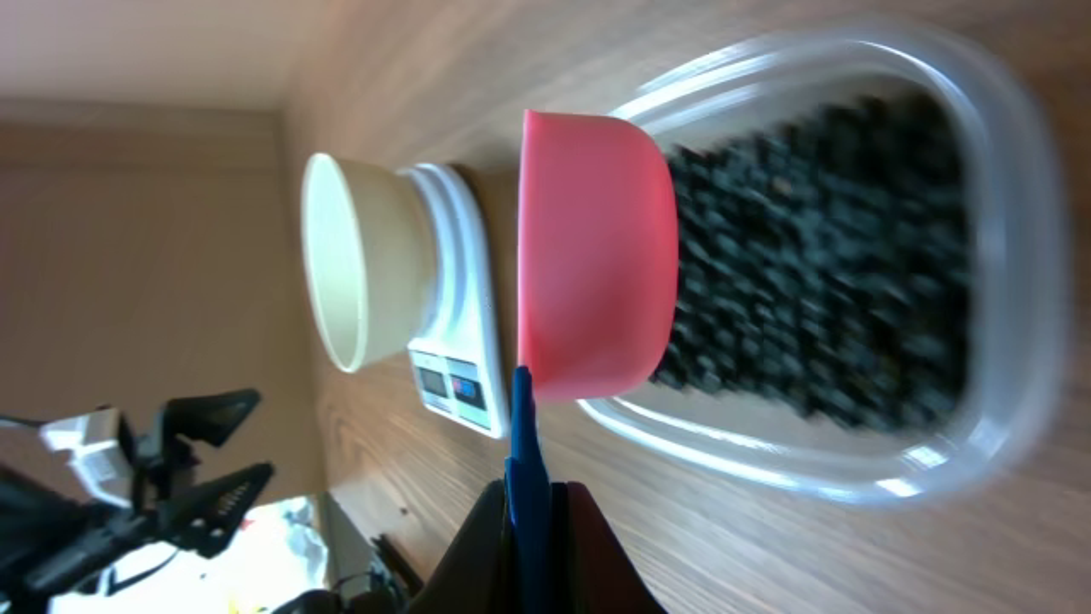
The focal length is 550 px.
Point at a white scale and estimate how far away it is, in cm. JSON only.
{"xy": [456, 347], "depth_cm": 44.6}
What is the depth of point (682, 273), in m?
0.21
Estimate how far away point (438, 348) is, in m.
0.47
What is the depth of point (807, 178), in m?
0.17
